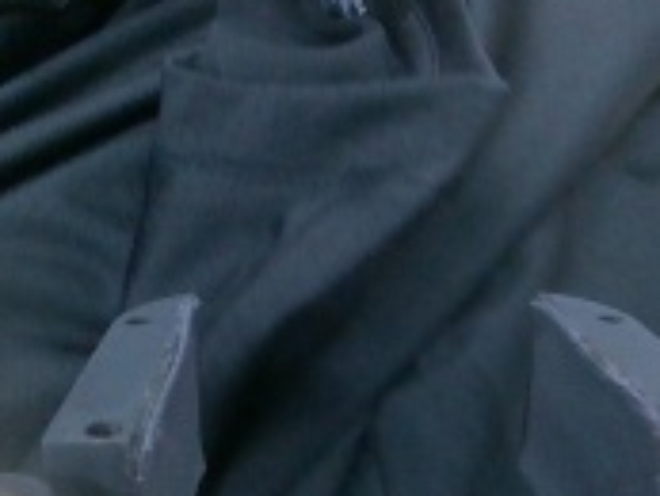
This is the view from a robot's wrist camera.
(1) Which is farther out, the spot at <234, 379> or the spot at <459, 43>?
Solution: the spot at <459, 43>
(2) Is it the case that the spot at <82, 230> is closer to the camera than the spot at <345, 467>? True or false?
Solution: false
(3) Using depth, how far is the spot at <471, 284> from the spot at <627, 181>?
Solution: about 4.4 centimetres
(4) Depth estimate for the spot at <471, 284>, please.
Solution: about 14.5 centimetres
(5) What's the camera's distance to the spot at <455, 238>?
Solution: about 14.9 centimetres
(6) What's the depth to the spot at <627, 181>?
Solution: about 16.5 centimetres
